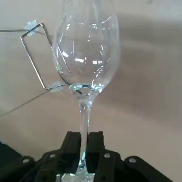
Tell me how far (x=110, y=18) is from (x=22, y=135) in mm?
744

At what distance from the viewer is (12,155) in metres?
0.939

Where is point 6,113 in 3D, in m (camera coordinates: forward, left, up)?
(0.783, 0.448, -0.118)

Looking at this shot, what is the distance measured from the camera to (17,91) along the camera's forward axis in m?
0.651

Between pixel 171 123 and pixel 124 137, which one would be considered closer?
pixel 171 123

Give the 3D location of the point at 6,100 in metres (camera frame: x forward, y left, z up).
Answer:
(0.728, 0.416, -0.046)

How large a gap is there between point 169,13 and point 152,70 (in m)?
0.117

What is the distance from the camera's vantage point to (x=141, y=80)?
35.8cm

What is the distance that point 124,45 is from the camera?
0.346 metres

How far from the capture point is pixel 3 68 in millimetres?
635

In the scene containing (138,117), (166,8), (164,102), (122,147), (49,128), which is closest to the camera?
(166,8)

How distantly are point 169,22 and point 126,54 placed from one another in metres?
0.106

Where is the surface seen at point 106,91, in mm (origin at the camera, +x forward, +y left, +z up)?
(421, -45, -2)

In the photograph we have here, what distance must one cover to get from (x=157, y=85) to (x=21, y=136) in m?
0.766

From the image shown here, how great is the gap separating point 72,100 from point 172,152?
33.8cm

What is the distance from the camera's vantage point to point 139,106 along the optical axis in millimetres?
388

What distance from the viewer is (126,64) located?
1.185 feet

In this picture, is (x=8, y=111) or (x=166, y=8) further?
(x=8, y=111)

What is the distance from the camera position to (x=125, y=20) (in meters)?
0.324

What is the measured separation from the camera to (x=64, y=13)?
0.378 m

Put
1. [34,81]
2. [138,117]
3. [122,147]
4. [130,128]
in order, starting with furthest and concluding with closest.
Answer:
[34,81]
[122,147]
[130,128]
[138,117]

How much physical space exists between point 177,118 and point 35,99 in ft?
1.674

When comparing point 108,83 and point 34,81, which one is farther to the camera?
point 34,81
